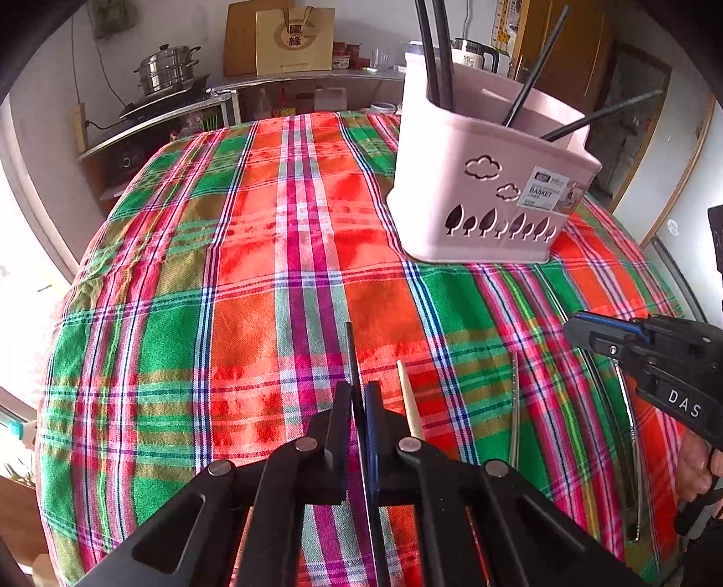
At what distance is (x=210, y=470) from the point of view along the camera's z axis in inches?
2.33

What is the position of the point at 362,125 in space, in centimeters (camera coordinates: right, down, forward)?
(0.1, -26.8, 38.7)

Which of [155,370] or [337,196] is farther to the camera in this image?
[337,196]

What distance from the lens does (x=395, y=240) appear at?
0.211 m

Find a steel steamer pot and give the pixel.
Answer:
(168, 69)

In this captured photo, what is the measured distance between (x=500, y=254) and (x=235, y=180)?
0.267 metres

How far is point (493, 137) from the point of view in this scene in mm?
129

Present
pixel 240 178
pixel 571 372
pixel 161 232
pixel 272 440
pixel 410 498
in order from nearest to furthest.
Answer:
pixel 410 498 → pixel 272 440 → pixel 571 372 → pixel 161 232 → pixel 240 178

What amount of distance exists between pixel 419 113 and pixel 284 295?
14.3 centimetres

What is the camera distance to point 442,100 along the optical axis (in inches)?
4.81

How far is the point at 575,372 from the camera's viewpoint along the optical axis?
0.151 metres

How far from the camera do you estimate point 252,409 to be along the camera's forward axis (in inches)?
4.93

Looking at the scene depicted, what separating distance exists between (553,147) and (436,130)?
7.9cm

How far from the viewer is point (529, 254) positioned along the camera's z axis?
0.211 metres

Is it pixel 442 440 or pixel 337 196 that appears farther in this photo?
pixel 337 196

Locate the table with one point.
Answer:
(271,253)

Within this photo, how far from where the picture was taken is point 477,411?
0.134 meters

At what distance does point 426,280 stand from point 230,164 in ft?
0.893

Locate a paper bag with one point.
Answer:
(295, 42)

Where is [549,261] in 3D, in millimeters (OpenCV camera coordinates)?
(177, -34, 220)

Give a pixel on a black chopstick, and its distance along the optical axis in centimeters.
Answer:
(350,349), 14.1 centimeters

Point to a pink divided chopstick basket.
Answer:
(481, 198)
